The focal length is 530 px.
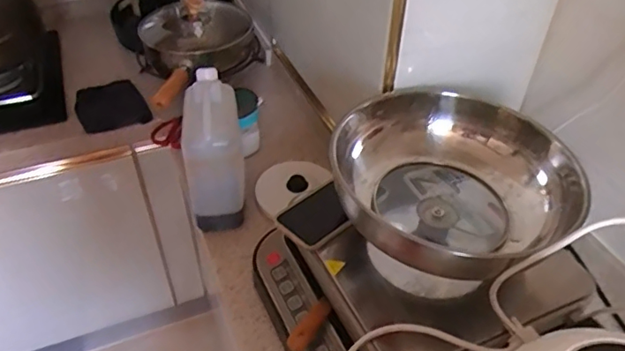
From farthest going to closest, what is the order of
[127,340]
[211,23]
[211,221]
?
[127,340] > [211,23] > [211,221]

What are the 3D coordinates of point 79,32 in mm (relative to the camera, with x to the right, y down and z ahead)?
(-530, -325, 1199)

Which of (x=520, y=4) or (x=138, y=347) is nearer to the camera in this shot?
(x=520, y=4)

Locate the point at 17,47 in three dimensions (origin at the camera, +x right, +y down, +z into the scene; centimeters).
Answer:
(-53.1, -23.1, 95.0)

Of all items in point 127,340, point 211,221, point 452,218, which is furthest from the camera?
point 127,340

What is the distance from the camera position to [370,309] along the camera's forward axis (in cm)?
74.5

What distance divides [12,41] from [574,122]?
0.92 metres

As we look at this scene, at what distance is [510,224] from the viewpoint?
0.66m

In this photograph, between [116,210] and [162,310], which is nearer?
[116,210]

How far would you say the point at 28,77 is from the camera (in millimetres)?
1038

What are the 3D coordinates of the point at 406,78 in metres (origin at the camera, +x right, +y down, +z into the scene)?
(0.150, -0.155, 0.842)

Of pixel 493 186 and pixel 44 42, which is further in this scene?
pixel 44 42

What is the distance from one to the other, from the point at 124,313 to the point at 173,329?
0.475ft

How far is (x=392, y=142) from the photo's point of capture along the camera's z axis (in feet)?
2.30

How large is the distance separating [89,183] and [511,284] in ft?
2.73

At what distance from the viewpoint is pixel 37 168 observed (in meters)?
0.97

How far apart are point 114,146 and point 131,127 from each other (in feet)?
0.20

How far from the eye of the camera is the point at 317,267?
2.189 ft

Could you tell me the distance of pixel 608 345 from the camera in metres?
0.39

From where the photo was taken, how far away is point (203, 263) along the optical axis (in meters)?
1.35

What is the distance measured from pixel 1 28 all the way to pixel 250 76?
18.28 inches

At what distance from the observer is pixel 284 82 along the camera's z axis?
3.843 ft

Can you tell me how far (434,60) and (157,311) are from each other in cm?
98.8
